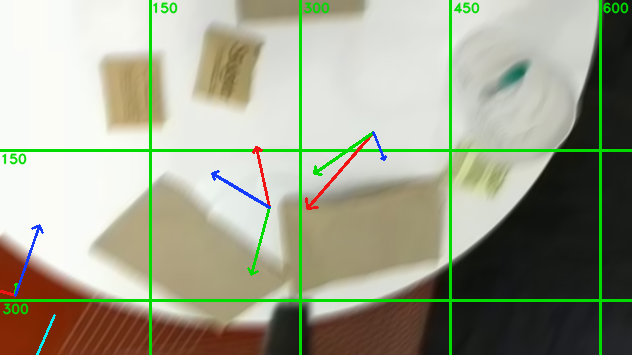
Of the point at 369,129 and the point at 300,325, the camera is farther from the point at 369,129.
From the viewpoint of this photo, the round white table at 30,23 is 0.641 meters away.
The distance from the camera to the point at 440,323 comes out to 1.838 meters.
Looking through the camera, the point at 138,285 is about 0.776 meters away.
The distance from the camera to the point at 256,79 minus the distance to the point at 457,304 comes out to -1.129 meters.
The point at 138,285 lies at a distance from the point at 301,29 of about 0.308 meters.
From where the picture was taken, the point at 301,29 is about 0.666 meters away.
